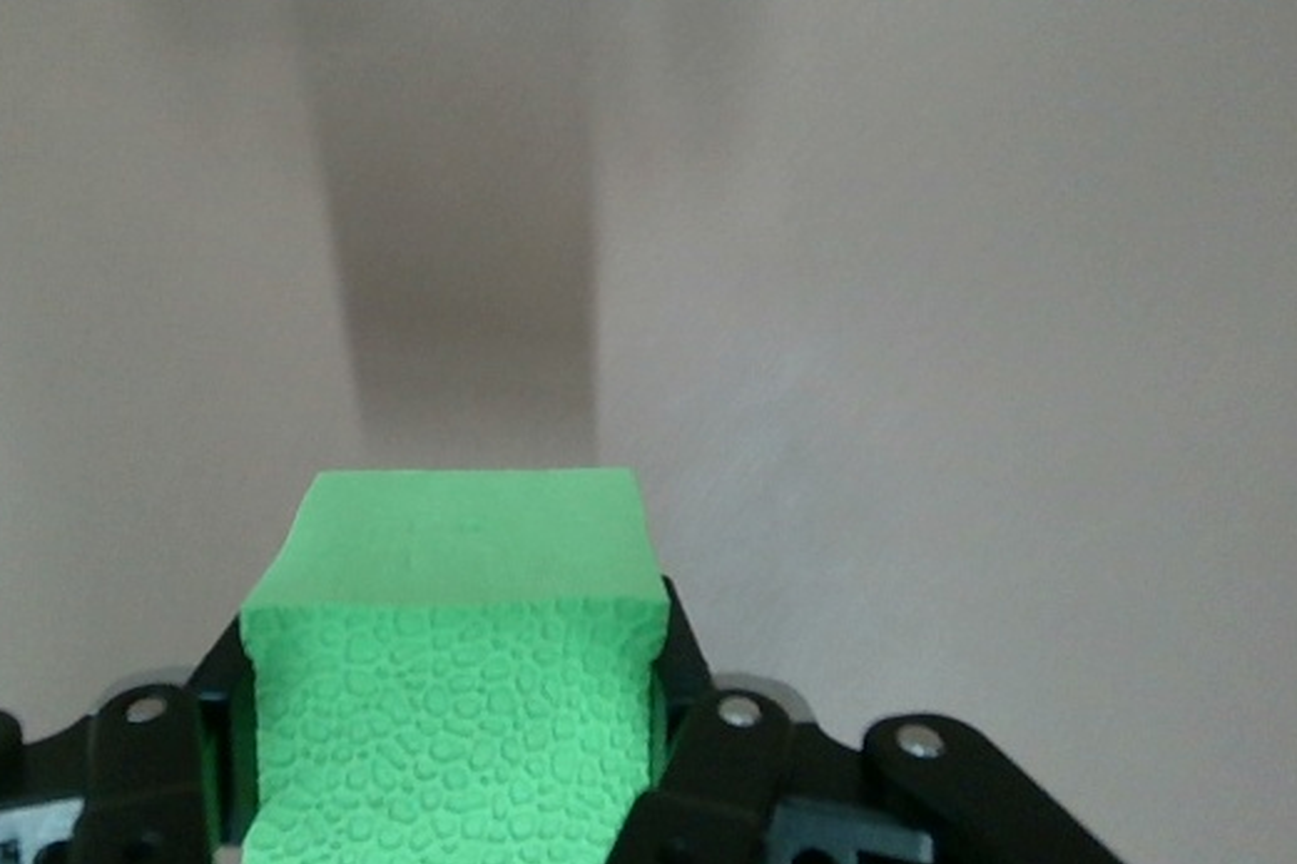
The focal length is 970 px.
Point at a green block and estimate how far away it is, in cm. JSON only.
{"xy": [456, 628], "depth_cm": 13.1}
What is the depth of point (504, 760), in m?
0.134
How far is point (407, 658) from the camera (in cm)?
13.1
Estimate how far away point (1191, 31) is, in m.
0.212
